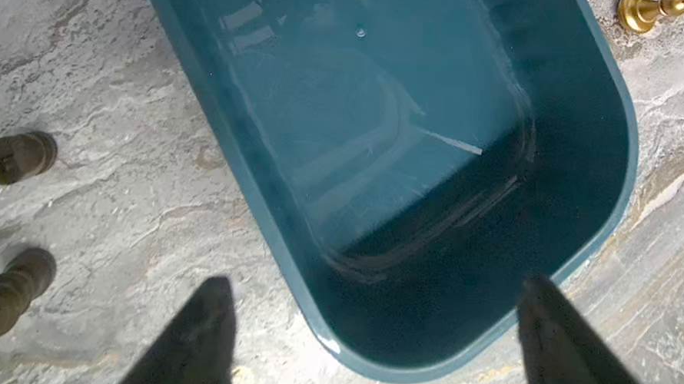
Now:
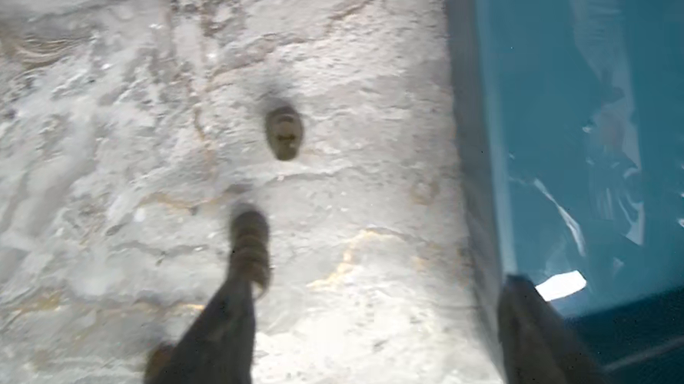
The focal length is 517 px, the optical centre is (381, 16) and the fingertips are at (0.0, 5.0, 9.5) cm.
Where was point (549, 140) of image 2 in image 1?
[325, 57]
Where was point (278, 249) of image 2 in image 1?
[71, 274]
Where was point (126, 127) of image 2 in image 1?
out of view
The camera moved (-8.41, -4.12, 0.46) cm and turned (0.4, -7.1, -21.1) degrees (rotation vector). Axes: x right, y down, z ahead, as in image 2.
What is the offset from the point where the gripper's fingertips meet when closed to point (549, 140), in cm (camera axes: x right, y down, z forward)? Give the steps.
In image 1: (325, 57)
Lens distortion: small
Without the rotation = (325, 57) rotated by (-0.4, 7.1, 21.1) degrees = (376, 49)
Disparity in x = 376 - 549 = -173 px
Pixels from centre = 376 - 381 = -5 px
Depth = (focal length * move right - pixels from centre * move ahead) / disparity = (517 * (-8.41) - (-5) * 0.46) / (-173) = (-4347.97 - (-2.3)) / (-173) = -4345.67 / (-173) = 25.1 cm
Right of the camera ≈ 8.2 cm
Down from the camera ≈ 5.7 cm
Offset = (right, down, depth) - fingertips = (8.2, 5.7, 25.1) - (0.0, 5.0, 9.5) = (8.2, 0.7, 15.6) cm
If I closed now, would that point be between the fingertips? no
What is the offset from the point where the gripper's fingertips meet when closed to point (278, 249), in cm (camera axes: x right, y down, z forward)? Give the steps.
In image 1: (71, 274)
Lens distortion: small
Without the rotation = (71, 274) rotated by (-0.4, 7.1, 21.1) degrees = (85, 151)
Disparity in x = 85 - 278 = -193 px
Pixels from centre = 85 - 381 = -296 px
Depth = (focal length * move right - pixels from centre * move ahead) / disparity = (517 * (-8.41) - (-296) * 0.46) / (-193) = (-4347.97 - (-136.16)) / (-193) = -4211.81 / (-193) = 21.8 cm
Right of the camera ≈ -4.3 cm
Down from the camera ≈ 9.3 cm
Offset = (right, down, depth) - fingertips = (-4.3, 9.3, 21.8) - (0.0, 5.0, 9.5) = (-4.3, 4.3, 12.3) cm
If I closed now, would that point be between the fingertips? no
